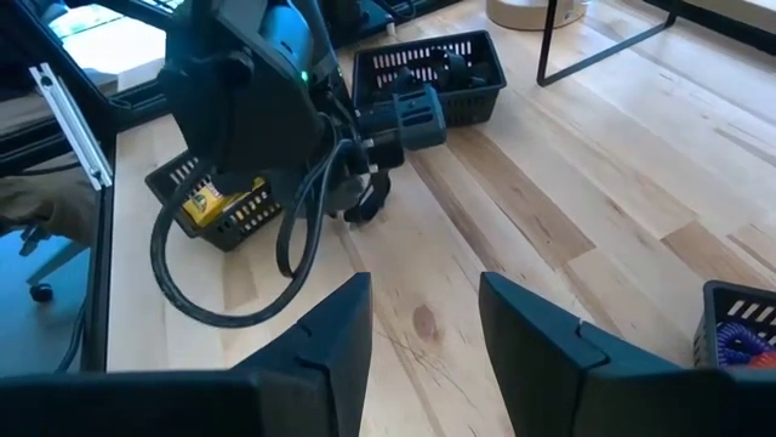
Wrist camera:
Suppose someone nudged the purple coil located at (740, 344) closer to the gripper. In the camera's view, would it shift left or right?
Left
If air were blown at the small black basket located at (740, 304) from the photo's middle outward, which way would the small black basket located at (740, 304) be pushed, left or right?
Right
